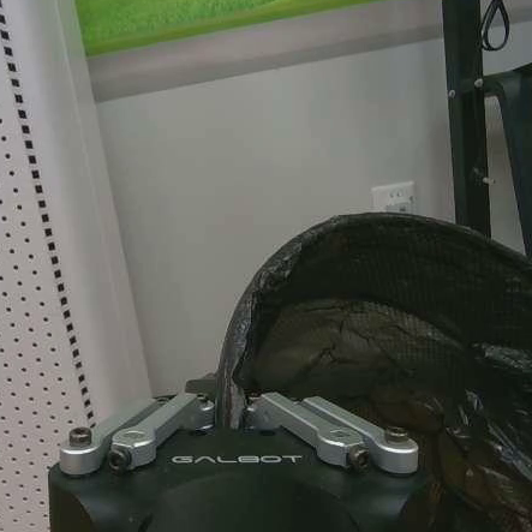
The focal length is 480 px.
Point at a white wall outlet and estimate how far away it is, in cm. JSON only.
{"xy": [392, 197], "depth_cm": 92.9}
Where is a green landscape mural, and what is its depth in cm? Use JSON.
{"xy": [121, 15], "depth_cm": 88.0}
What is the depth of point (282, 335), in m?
0.27
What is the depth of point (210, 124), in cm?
91.8
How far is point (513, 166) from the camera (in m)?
0.67
